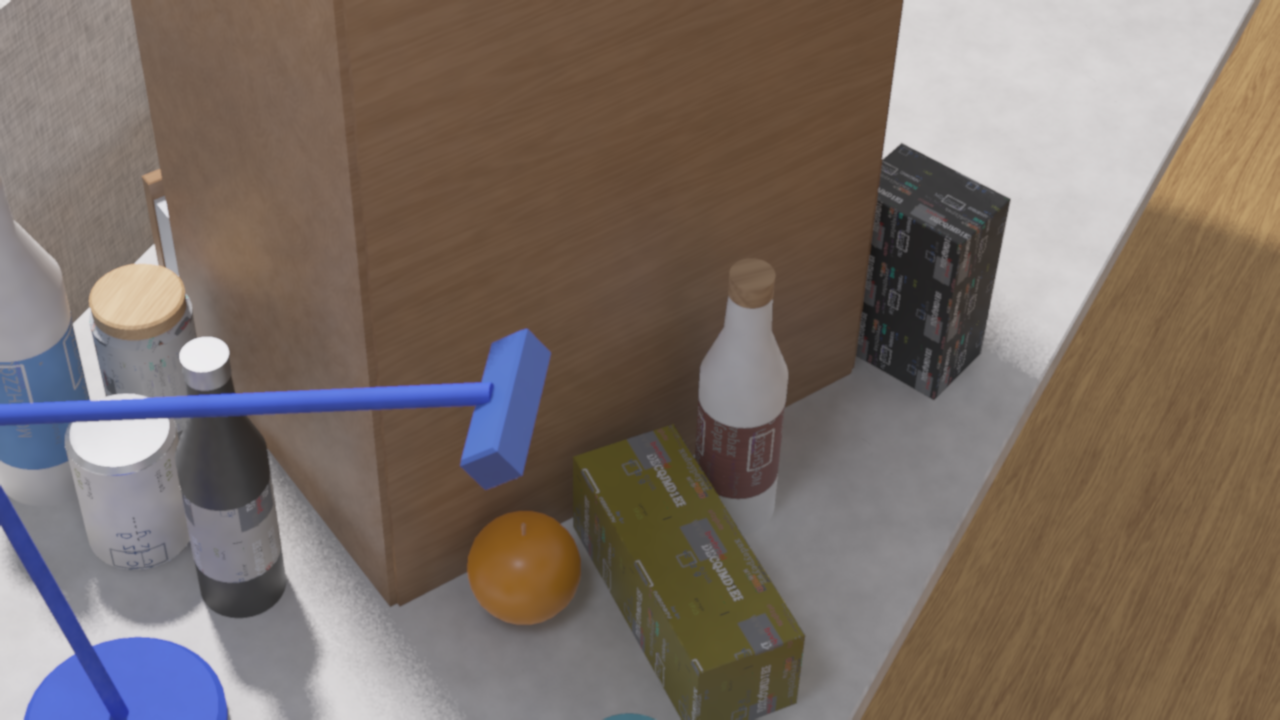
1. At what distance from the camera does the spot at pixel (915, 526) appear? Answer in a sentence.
The camera is 1.59 meters from the spot at pixel (915, 526).
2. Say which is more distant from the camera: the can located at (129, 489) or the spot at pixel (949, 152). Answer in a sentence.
The more distant is the spot at pixel (949, 152).
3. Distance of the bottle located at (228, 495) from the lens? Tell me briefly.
About 1.43 meters.
